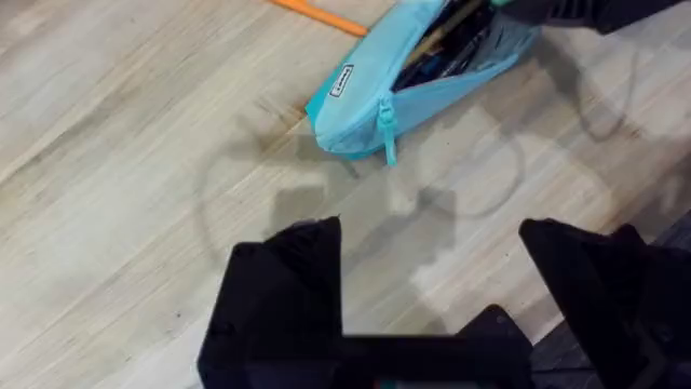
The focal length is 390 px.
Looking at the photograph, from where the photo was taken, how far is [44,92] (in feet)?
1.262

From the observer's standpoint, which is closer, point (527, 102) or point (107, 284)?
point (107, 284)

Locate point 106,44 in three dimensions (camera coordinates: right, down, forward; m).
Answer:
(-0.233, -0.151, 0.387)

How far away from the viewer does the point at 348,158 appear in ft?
1.358

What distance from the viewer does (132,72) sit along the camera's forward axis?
0.391 meters

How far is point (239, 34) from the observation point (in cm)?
39.7

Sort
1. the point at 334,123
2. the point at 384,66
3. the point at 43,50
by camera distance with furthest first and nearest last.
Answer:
the point at 43,50 > the point at 334,123 > the point at 384,66

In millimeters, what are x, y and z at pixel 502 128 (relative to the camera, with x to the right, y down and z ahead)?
(174, -76, 428)

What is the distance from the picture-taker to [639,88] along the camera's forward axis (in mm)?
439

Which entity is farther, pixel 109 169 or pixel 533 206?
pixel 533 206

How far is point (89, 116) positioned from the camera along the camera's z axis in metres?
0.389

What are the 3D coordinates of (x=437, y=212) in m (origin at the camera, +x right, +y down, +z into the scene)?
(0.104, 0.015, 0.427)

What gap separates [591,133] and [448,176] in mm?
169

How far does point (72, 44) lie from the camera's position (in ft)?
1.261

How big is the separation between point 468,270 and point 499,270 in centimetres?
3.6

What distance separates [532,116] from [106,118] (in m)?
0.445

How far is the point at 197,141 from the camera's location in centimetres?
40.0

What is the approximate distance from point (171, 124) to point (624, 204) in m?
0.501

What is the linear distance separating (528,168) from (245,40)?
0.330 m

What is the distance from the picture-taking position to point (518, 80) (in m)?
0.426

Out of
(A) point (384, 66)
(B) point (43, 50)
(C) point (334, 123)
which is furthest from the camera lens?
(B) point (43, 50)

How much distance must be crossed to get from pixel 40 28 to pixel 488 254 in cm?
51.0
